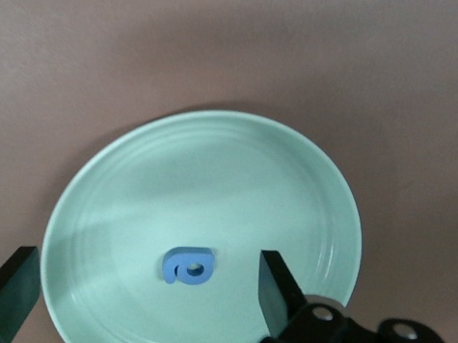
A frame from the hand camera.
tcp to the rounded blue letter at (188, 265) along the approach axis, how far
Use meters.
The rounded blue letter at (188, 265) is 0.083 meters ahead.
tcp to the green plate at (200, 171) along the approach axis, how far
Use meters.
The green plate at (200, 171) is 0.077 meters ahead.
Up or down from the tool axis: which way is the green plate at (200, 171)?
For pointing at the green plate at (200, 171), the required vertical shift in the gripper frame is up.
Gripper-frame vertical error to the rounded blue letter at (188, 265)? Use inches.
The TCP, moving up or down in the tool frame to center on the rounded blue letter at (188, 265), needs to go 1.5 inches down.
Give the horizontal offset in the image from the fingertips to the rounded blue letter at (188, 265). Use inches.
Roughly 0.8 inches right.
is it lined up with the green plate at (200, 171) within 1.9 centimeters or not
No
